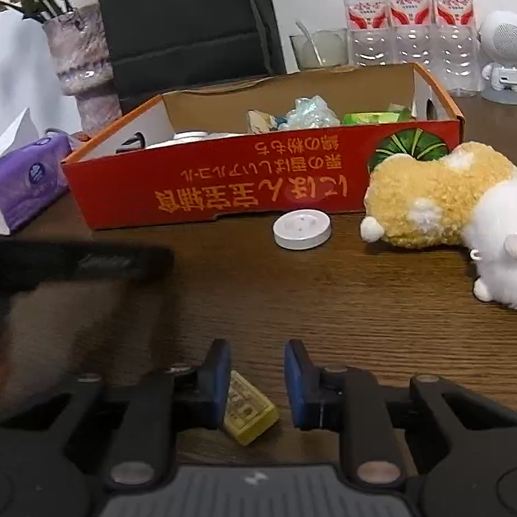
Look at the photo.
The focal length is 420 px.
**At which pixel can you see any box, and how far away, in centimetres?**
(200, 183), 32 cm

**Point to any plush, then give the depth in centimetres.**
(470, 217), 22 cm

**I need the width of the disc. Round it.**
4 cm

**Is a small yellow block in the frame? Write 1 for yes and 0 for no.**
1

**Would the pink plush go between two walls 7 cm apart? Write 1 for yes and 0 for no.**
not found

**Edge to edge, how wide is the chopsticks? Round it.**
not in frame

